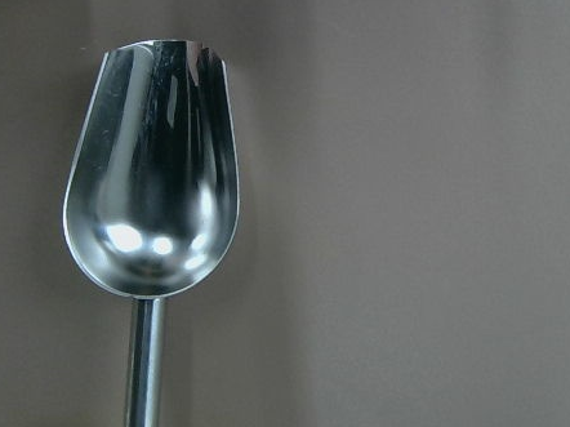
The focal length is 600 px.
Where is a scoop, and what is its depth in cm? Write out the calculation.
Position in the image: (152, 185)
Edge pixels: (64, 233), (216, 267)
Span in pixels = sqrt((216 - 64)^2 + (267 - 233)^2) = 156 px
Actual span ≈ 8.7 cm
Distance = focal length * actual span / span in pixels = 600 * 8.7 / 156 = 33.5 cm
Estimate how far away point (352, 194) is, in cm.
36.8
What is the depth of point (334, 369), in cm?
37.9
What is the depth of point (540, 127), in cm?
36.1
